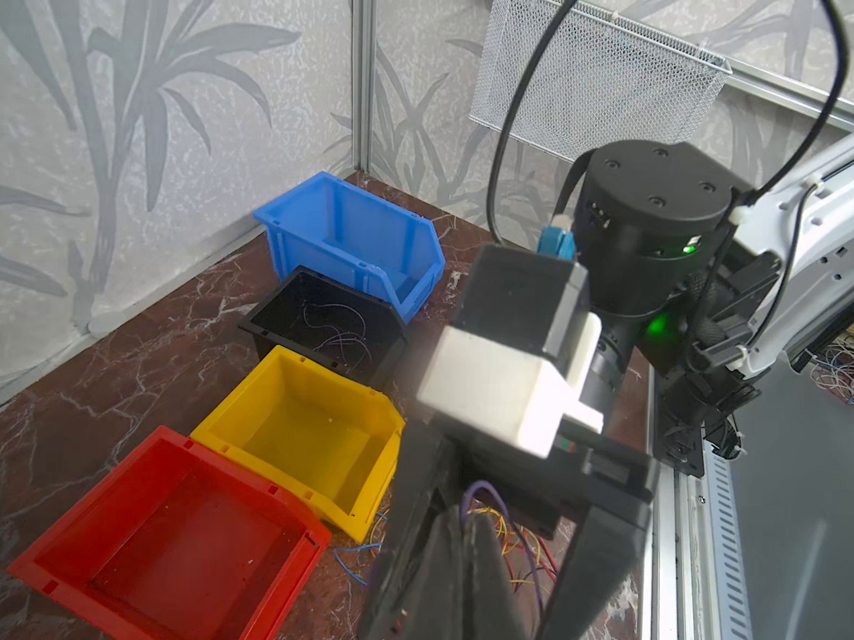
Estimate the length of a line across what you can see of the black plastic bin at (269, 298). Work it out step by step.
Physical span ≈ 18.4 cm
Edges: (259, 302), (397, 360)
Apparent span = √((397 − 259)² + (360 − 302)²) = 150 px
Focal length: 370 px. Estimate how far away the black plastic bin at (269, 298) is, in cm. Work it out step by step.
Depth = focal length × physical span / apparent span = 370 × 18.4 / 150 = 45.4 cm
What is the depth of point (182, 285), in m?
0.54
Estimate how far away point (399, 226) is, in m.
0.60
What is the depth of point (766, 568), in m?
0.46
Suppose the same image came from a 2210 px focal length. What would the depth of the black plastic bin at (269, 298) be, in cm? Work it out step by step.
Depth = focal length × physical span / apparent span = 2210 × 18.4 / 150 = 271.1 cm
